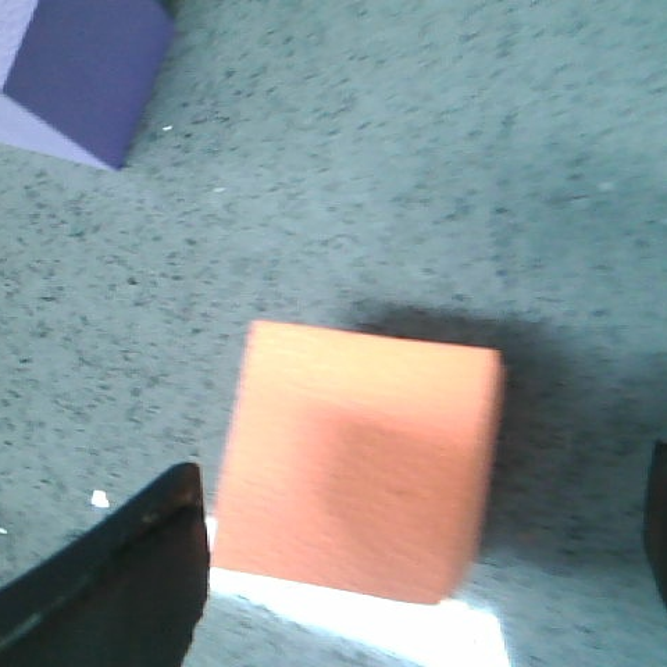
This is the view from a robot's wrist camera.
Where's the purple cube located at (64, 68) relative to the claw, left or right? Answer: left
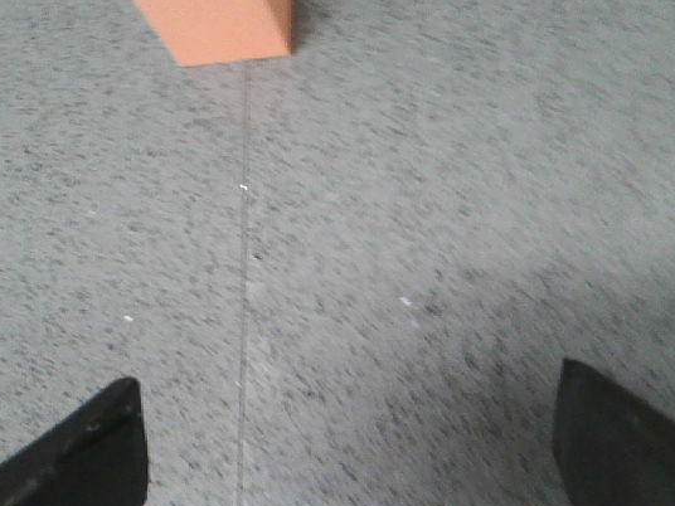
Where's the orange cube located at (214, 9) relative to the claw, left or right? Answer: left
